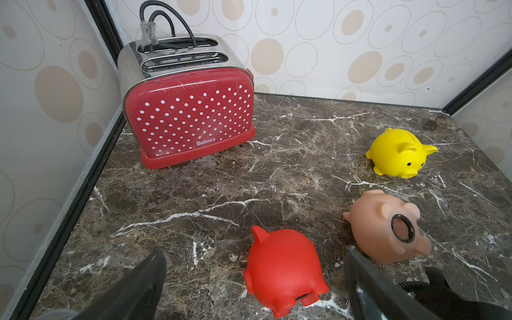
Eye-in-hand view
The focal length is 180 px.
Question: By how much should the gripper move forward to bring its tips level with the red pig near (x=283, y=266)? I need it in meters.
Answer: About 0.097 meters.

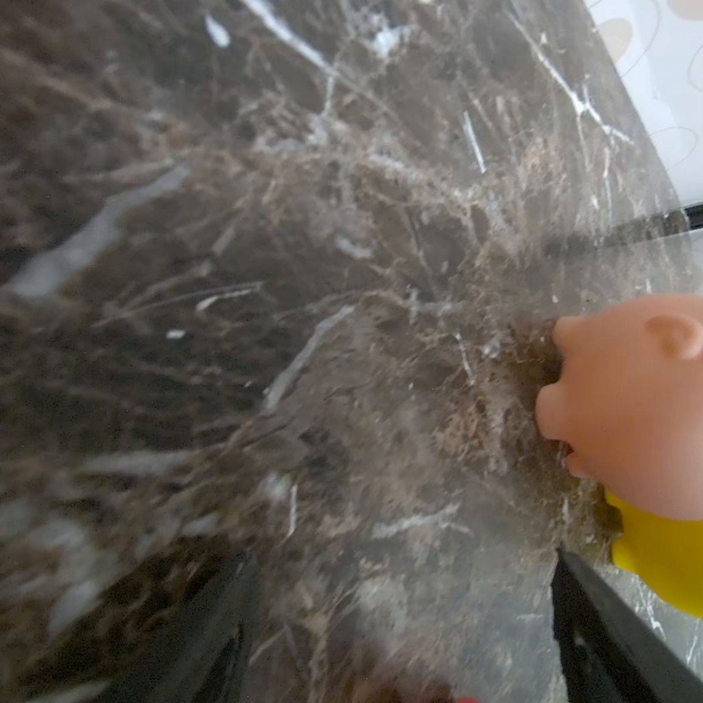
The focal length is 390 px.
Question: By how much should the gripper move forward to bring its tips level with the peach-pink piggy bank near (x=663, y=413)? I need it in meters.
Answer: About 0.081 meters.

